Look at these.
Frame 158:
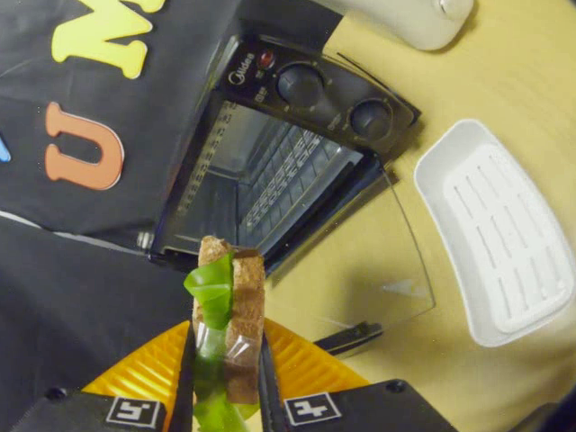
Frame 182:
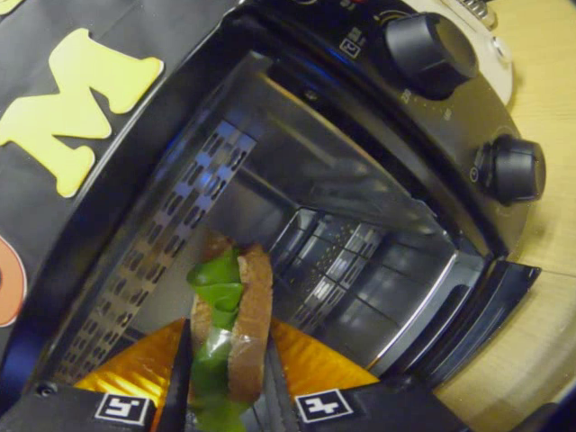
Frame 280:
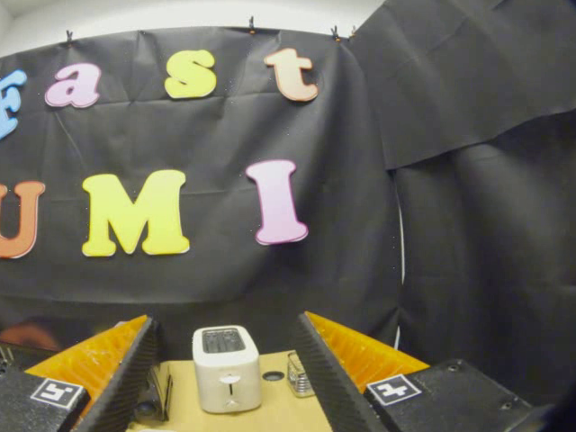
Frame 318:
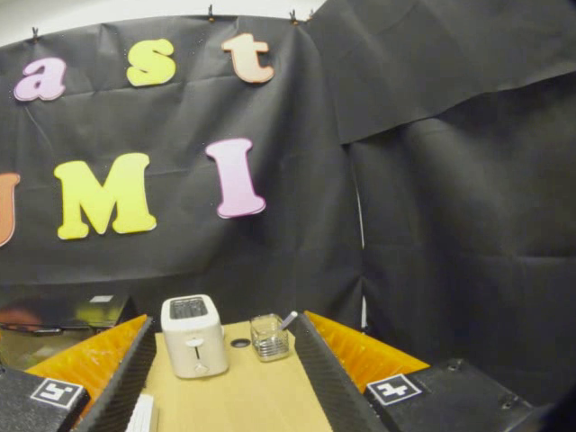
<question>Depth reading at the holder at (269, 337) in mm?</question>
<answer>669</answer>
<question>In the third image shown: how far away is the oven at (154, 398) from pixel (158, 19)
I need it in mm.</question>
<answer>1519</answer>
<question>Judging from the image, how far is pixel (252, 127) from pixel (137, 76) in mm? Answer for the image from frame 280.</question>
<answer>511</answer>
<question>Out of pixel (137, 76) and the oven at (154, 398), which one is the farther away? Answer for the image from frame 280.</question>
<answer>pixel (137, 76)</answer>
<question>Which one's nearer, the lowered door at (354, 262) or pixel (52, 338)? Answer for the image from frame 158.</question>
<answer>lowered door at (354, 262)</answer>
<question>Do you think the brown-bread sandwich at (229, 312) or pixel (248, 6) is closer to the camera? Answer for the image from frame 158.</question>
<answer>brown-bread sandwich at (229, 312)</answer>
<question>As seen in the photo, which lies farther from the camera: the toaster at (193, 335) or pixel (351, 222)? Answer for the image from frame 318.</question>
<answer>pixel (351, 222)</answer>
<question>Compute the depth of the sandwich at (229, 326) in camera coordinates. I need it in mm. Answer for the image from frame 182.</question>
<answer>103</answer>
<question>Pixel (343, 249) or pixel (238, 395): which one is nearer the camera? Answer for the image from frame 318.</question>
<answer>pixel (238, 395)</answer>
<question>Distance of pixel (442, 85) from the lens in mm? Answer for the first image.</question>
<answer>237</answer>
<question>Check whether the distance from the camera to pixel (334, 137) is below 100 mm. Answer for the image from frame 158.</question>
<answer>no</answer>
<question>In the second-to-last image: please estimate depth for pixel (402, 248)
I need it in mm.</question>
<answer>1025</answer>
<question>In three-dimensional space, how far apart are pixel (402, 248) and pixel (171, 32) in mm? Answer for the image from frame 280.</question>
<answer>1349</answer>
